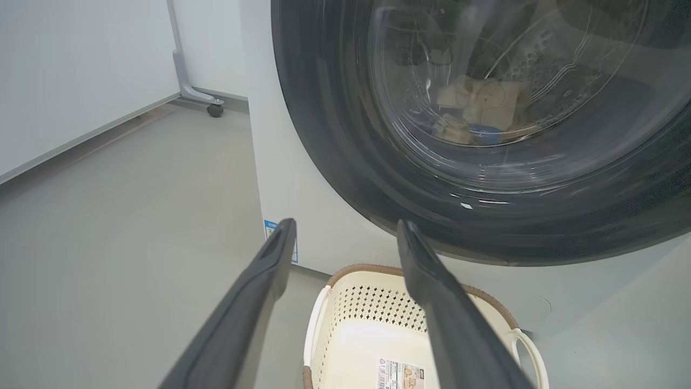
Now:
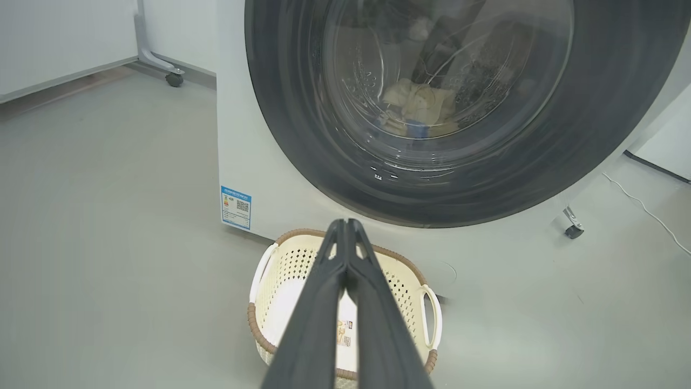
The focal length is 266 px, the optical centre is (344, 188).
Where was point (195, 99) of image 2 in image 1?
[235, 127]
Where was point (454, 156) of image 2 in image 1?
[545, 165]
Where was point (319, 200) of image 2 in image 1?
[372, 229]
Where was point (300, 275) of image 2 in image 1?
[357, 314]
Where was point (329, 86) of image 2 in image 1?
[375, 97]
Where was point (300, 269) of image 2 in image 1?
[356, 308]
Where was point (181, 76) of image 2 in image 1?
[221, 106]
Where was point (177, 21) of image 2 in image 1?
[212, 53]
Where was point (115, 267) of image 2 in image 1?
[165, 311]
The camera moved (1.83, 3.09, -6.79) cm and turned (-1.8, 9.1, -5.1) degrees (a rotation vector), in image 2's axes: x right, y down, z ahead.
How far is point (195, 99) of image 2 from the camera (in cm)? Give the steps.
In image 1: (235, 127)
Lens distortion: small
With the camera's turn undone = (235, 127) rotated by (1.8, -9.1, 5.1) degrees = (188, 100)
Parallax in x = 188 - 195 = -7 px, too small to triangulate
Depth: about 105.2 cm
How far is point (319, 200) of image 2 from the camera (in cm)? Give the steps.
In image 1: (372, 229)
Lens distortion: small
With the camera's turn undone = (372, 229) rotated by (1.8, -9.1, 5.1) degrees = (326, 221)
Parallax in y = 221 - 200 = 21 px
Pixels from centre = 221 - 188 = 33 px
Depth = (focal length * move down - pixels from centre * move ahead) / parallax = (266 * 3.09 - 33 * (-6.79)) / 21 = (821.94 - (-224.07)) / 21 = 1046.01 / 21 = 49.8 cm
